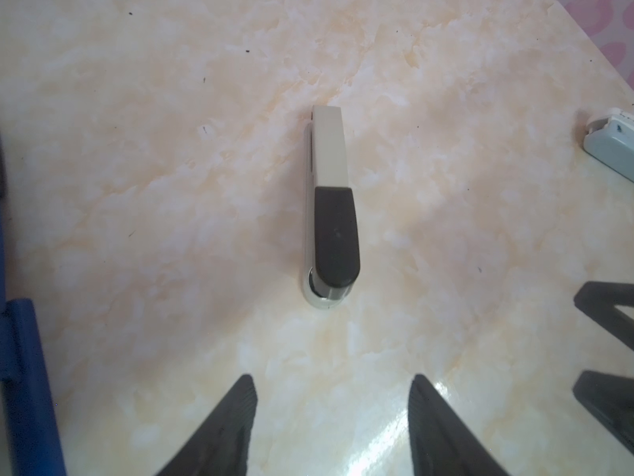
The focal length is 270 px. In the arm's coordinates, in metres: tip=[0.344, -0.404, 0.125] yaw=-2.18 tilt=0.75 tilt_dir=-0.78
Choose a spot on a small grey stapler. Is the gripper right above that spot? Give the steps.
Small grey stapler: at (632, 146)
Going straight down, the gripper lands at: (305, 351)
Offset right in the image: about 0.323 m
Offset up in the image: about 0.175 m
Image right, in the arm's axes = (cos(yaw), sin(yaw)) = (cos(-2.18), sin(-2.18)) = (-0.572, -0.820)
Image up, in the arm's axes = (-sin(yaw), cos(yaw)) = (0.820, -0.572)
Move = offset right * image right + offset up * image up = 0.323 * (-0.572, -0.820) + 0.175 * (0.820, -0.572) = (-0.041, -0.365) m
New position = tip + move = (0.344, -0.404) + (-0.041, -0.365) = (0.303, -0.769) m
Distance to move = sqrt((-0.041)^2 + (-0.365)^2) = 0.367 m
Lined up (within 0.02 m)? 0.367 >= 0.02, so no
